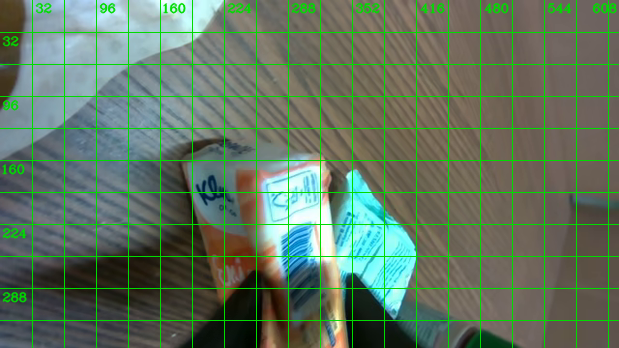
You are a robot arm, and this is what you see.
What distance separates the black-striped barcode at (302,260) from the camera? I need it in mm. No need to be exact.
87 mm.

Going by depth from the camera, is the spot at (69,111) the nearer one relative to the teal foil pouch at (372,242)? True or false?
True.

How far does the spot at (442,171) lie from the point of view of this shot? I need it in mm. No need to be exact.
262 mm.

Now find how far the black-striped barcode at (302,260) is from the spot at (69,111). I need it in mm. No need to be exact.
78 mm.

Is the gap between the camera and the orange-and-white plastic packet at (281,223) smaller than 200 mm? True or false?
True.

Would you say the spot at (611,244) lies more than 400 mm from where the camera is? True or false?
True.

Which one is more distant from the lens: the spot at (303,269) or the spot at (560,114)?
The spot at (560,114).

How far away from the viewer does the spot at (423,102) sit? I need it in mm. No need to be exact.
230 mm.

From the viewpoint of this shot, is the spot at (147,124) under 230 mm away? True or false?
True.

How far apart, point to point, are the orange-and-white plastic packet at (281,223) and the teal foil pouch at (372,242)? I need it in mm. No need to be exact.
88 mm.

